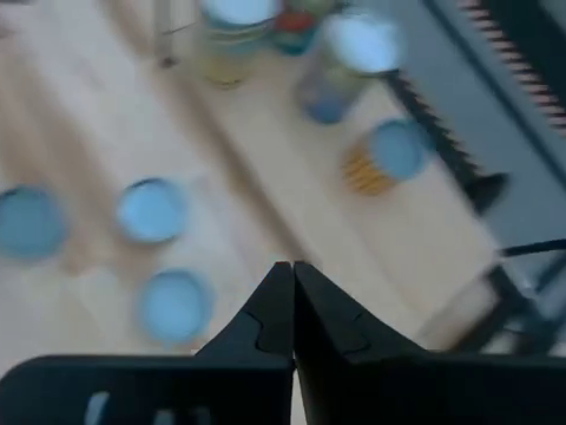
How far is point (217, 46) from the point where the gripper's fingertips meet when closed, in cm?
30.1

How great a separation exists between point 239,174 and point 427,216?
0.712 ft

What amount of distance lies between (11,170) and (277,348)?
39.8 centimetres

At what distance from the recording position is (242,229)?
16.43 inches

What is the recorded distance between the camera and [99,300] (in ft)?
1.150

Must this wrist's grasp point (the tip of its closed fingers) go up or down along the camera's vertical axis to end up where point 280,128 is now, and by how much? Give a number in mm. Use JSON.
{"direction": "up", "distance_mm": 110}

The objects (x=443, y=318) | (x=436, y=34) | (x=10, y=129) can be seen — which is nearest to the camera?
(x=10, y=129)

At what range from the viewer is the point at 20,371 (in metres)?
0.032

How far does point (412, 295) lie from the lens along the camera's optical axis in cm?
41.2

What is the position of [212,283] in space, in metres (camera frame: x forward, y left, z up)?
(0.392, 0.073, -0.074)

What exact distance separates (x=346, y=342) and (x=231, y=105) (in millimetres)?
367

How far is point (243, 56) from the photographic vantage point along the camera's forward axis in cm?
36.5

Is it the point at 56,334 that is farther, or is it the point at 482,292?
the point at 482,292

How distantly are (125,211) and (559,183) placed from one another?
1.770 meters

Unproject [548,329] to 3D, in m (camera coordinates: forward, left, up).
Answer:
(0.504, -0.334, -0.148)

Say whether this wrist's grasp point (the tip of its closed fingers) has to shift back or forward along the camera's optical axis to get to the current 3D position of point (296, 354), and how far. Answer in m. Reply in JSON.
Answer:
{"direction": "back", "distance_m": 0.023}

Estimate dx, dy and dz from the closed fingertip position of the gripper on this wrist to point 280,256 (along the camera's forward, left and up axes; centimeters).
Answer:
(31.4, 0.6, -2.9)

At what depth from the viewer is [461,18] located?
1.696 metres

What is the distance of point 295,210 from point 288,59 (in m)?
0.177

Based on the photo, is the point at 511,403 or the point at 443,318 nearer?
the point at 511,403

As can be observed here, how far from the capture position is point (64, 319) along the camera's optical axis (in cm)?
33.7

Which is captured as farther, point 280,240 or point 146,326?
point 280,240

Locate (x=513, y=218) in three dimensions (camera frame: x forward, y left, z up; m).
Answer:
(1.468, -0.843, -0.024)

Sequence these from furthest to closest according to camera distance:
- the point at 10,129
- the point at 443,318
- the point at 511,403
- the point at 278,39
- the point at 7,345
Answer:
the point at 443,318 → the point at 278,39 → the point at 10,129 → the point at 7,345 → the point at 511,403

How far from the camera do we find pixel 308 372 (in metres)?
0.080

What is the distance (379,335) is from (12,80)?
45.3cm

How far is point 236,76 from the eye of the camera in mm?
396
